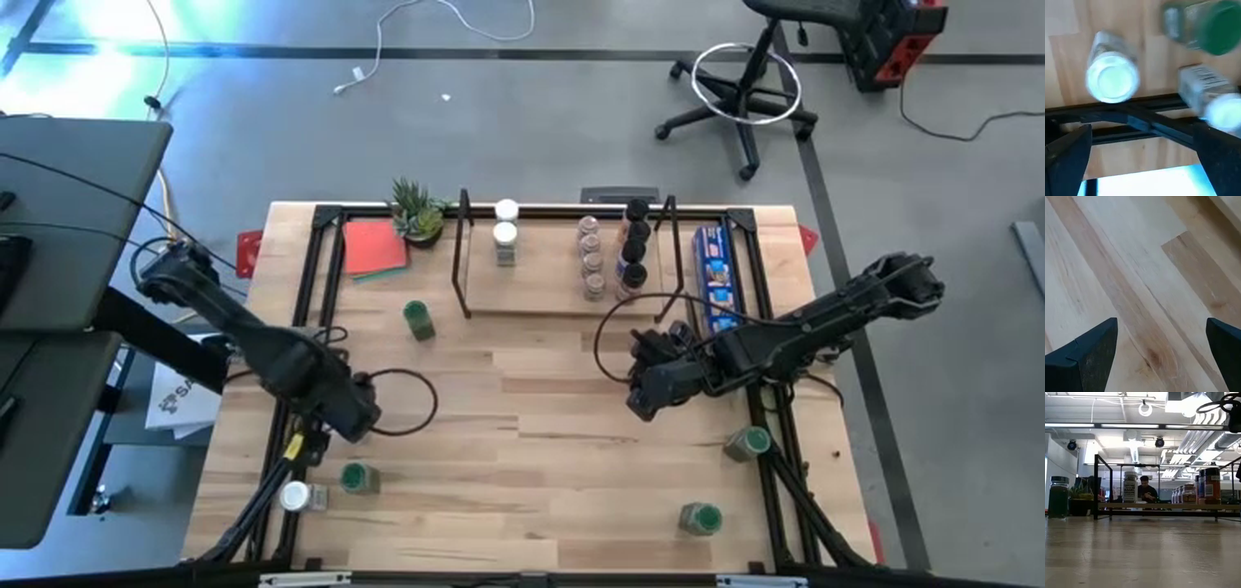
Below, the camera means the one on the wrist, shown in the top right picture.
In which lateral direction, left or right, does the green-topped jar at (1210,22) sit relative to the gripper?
Right.
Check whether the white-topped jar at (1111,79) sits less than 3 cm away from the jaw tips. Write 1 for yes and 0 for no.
0
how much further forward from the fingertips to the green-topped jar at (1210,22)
Approximately 0.068 m.
